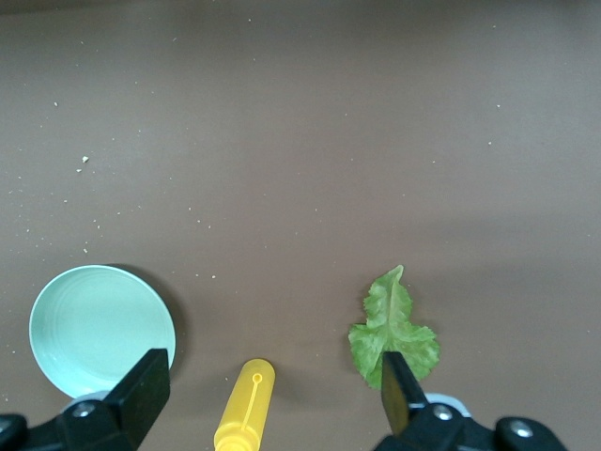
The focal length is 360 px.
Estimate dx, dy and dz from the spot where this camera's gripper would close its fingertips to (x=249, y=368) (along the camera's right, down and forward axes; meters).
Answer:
(-0.060, 0.126, 0.311)

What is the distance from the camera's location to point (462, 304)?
0.48 meters

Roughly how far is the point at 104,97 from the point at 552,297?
63.9cm

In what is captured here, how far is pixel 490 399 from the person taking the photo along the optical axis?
1.632ft

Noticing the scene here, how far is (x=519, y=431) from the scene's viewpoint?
93 millimetres

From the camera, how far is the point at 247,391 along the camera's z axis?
0.42 metres

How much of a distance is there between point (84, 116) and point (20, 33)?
0.12 m

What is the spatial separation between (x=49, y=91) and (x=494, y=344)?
2.212 ft

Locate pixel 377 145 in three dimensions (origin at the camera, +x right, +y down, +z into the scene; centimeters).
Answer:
(9.3, -10.4, 45.8)

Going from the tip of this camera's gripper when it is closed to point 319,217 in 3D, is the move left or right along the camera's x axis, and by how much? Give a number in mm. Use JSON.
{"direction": "right", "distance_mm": 32}

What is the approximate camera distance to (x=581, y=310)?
0.48m

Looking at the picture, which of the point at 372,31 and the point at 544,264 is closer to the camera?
the point at 372,31

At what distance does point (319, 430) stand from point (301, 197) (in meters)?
0.33

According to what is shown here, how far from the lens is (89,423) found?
3.91 inches

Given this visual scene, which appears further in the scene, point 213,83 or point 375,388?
point 375,388

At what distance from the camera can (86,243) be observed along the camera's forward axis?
19.27 inches

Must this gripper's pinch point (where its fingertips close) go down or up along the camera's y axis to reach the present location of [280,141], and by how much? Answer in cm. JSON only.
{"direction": "up", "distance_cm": 16.9}

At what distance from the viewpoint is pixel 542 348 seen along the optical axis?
48.5cm

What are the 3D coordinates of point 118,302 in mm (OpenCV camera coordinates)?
(-250, 101, 490)

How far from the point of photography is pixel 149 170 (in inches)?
18.61

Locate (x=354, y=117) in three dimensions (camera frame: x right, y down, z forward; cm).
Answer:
(6.4, -13.7, 45.4)

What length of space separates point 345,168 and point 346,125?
0.05 metres

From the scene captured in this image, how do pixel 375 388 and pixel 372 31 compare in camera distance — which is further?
pixel 375 388

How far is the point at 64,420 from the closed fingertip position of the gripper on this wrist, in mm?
84

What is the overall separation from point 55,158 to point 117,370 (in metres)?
0.30
